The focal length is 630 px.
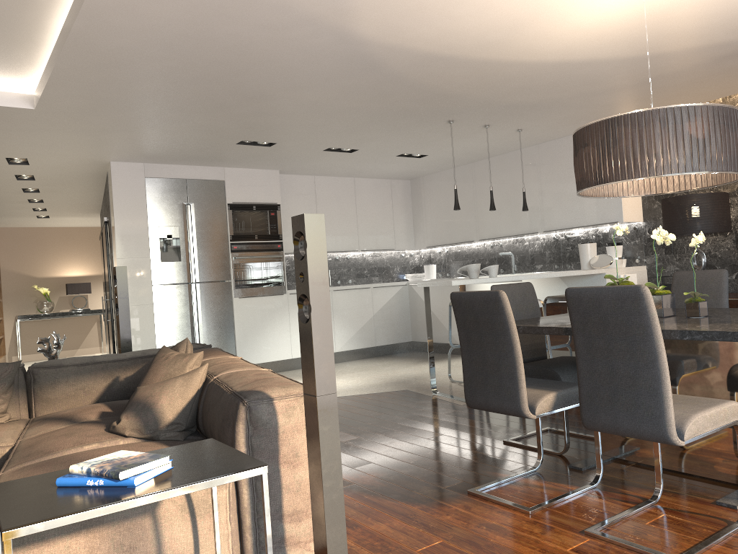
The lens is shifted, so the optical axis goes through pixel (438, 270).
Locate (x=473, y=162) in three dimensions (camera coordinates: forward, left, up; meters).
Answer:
(8.33, -0.45, 1.42)

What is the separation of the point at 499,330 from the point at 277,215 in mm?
5656

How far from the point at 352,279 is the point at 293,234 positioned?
7.11 m

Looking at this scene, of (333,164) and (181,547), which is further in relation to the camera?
(333,164)

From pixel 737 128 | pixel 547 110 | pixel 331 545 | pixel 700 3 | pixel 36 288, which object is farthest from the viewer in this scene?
pixel 36 288

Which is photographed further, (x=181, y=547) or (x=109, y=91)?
(x=109, y=91)

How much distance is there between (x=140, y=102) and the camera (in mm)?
4769

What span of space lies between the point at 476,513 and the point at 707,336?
4.03ft

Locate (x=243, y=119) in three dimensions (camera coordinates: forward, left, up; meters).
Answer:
(5.43, 1.67, 1.30)

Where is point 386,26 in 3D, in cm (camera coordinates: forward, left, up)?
(366, 30, 141)

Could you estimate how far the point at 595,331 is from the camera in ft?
7.73

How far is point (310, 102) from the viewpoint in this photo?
16.6 feet

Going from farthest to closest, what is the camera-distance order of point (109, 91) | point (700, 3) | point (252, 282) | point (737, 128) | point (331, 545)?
point (252, 282)
point (109, 91)
point (700, 3)
point (737, 128)
point (331, 545)

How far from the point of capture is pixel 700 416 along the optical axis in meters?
2.27

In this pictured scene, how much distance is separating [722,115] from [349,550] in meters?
2.43

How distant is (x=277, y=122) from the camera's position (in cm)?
563

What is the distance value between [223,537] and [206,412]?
2.06 feet

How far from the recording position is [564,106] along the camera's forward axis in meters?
5.76

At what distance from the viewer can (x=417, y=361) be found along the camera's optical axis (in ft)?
26.1

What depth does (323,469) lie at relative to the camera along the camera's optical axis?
2.00 meters

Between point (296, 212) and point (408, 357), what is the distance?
2405mm

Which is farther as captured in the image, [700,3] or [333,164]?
[333,164]

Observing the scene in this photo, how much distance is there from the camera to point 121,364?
155 inches
